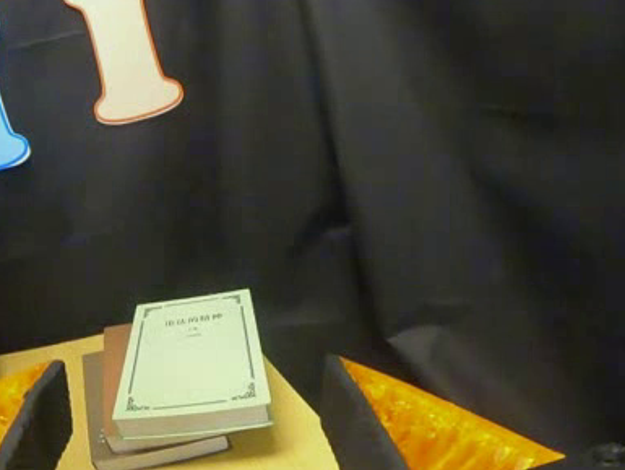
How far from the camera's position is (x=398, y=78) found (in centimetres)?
78.1

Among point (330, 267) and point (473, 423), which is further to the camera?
point (330, 267)

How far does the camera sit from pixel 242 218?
3.160 ft

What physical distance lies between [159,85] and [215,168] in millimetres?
201

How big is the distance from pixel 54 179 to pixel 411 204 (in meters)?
0.601

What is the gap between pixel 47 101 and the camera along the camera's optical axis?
750mm

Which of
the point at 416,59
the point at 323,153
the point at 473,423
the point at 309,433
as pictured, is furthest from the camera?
the point at 323,153

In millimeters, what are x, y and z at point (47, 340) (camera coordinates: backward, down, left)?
(-849, 238, 468)

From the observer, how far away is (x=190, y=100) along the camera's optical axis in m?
0.876

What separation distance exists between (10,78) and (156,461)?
699 millimetres

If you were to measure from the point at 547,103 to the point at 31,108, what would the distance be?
802 mm

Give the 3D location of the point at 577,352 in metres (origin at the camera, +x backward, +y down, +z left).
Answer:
(-0.732, 0.221, -0.425)

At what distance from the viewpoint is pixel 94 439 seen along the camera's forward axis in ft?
1.917

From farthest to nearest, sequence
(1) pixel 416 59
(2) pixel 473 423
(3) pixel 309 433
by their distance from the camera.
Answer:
(1) pixel 416 59
(3) pixel 309 433
(2) pixel 473 423

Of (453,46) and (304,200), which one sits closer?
(453,46)

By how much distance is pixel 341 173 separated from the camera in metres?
0.872

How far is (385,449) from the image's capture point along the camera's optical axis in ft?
0.357

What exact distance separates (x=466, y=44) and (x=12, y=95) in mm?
727

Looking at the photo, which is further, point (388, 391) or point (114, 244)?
point (114, 244)

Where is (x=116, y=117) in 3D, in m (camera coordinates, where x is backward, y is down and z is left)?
(-0.819, -0.224, 0.334)

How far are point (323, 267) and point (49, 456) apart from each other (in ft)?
2.961

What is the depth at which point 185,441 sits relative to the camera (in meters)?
0.589

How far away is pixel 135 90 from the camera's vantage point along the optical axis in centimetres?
82.1
